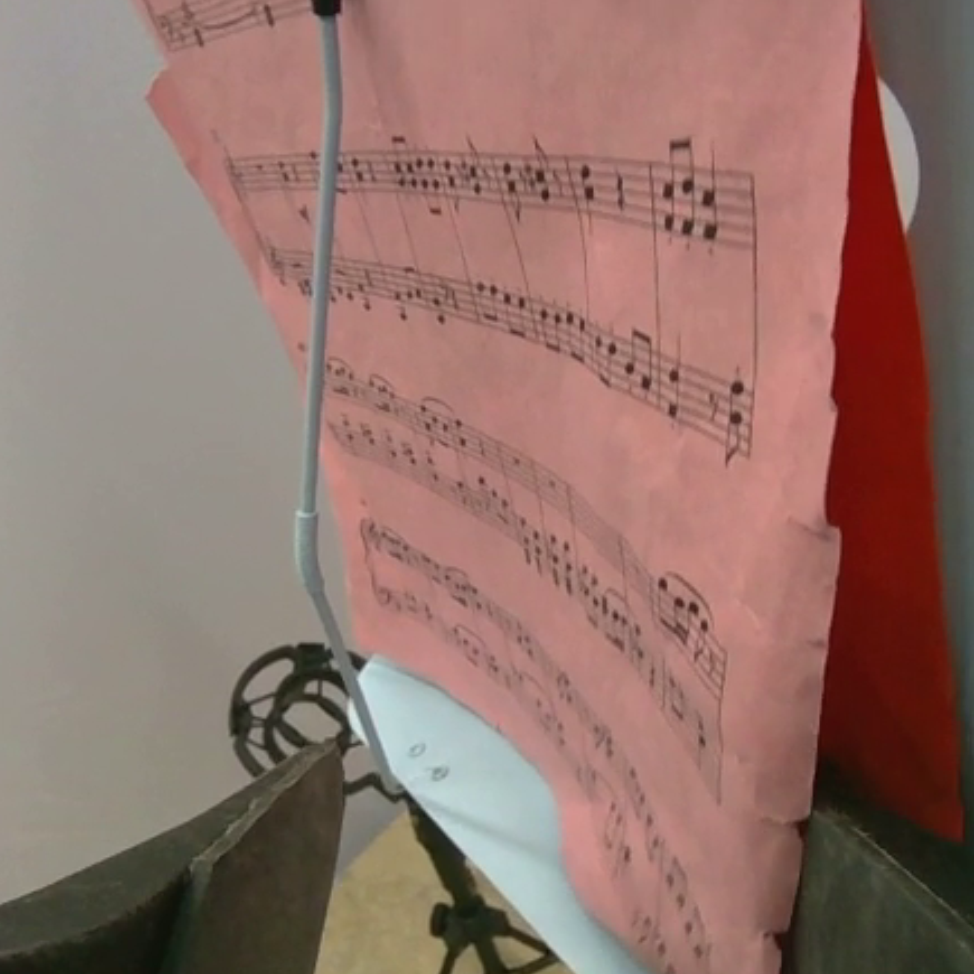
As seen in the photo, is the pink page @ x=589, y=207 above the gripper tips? Yes.
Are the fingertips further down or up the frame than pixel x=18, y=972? The fingertips are further up in the frame.
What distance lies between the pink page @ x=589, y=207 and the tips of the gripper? The gap is 8.1 cm.
